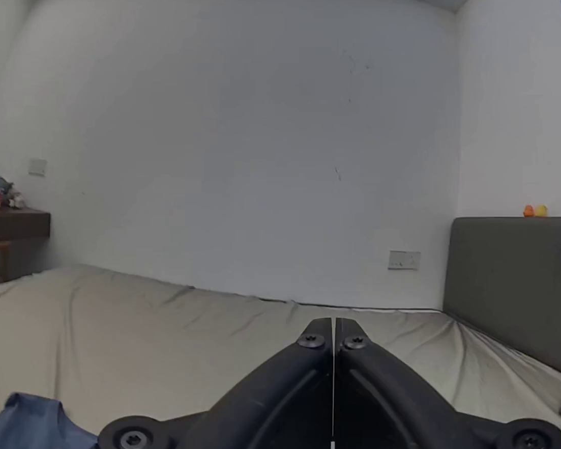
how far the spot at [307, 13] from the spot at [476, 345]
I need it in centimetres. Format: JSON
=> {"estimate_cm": 180.8}
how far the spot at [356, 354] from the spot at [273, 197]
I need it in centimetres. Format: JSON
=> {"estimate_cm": 130.1}
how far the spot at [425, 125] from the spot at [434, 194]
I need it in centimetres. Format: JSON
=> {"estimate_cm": 37.7}
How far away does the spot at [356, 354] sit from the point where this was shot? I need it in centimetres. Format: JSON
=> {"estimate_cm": 8.2}
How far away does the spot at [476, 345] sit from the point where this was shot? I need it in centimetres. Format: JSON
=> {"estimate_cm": 85.3}
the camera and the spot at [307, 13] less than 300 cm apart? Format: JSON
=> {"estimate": true}
